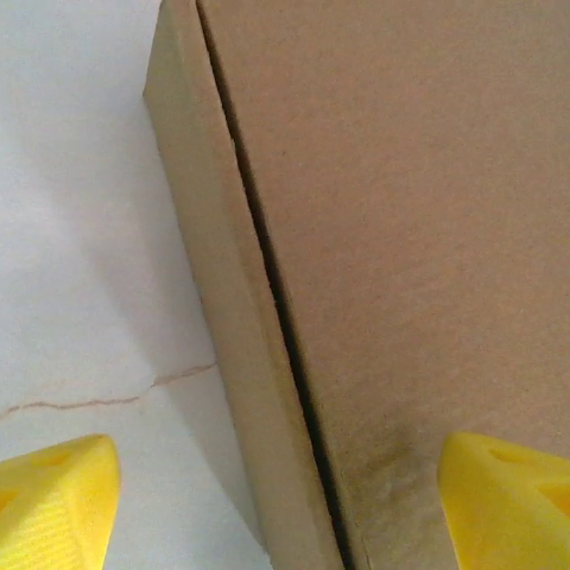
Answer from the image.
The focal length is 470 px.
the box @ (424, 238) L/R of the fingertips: Right.
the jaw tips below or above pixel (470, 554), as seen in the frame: Above.
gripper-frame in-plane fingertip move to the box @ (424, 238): Right: 0.03 metres / up: 0.04 metres.
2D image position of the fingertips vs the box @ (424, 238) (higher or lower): Lower.
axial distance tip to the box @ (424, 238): 0.03 metres.
